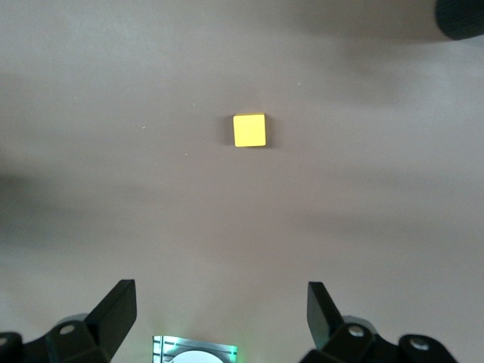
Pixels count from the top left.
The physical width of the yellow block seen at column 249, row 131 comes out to 0.053 m.
